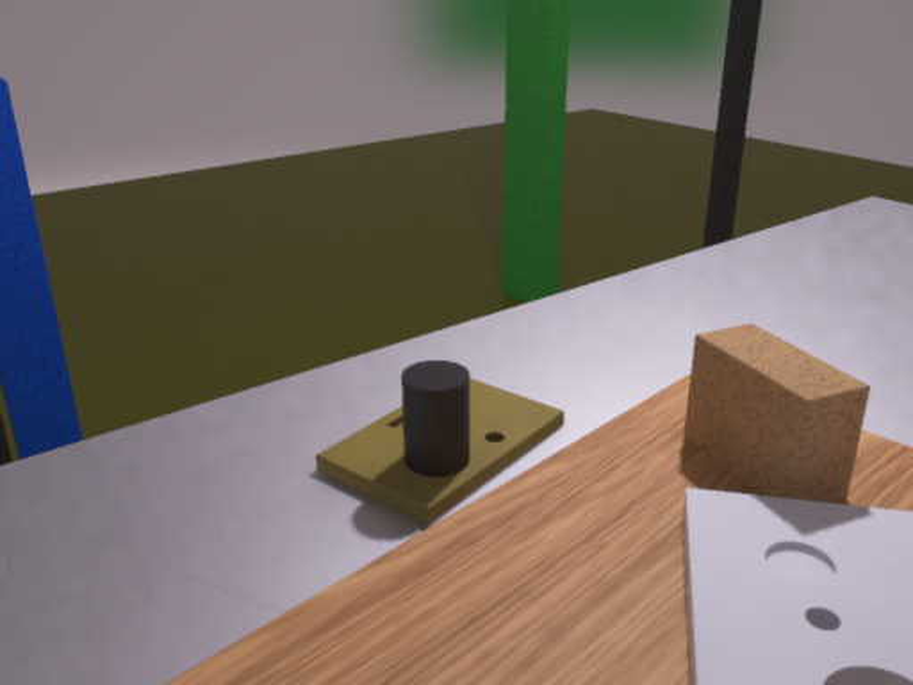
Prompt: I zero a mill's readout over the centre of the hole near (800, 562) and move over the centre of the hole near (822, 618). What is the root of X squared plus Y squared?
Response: 1.5 inches

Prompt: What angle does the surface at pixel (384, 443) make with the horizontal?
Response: 0°

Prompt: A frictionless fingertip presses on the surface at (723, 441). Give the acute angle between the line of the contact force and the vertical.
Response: 90°

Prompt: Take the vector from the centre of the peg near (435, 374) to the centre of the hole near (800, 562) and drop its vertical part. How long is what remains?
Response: 8.0 inches

